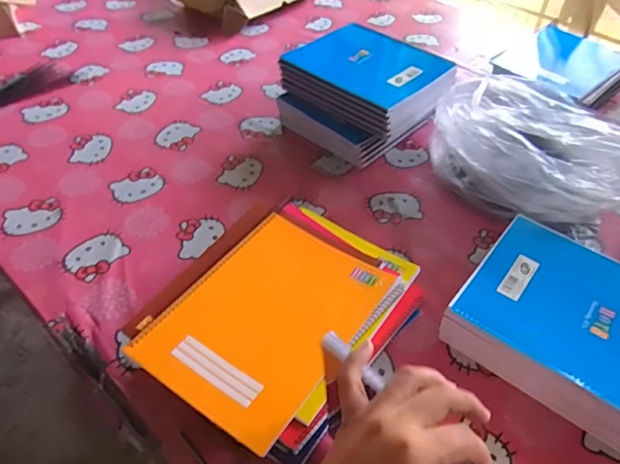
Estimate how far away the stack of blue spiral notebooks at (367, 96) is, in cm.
84.9
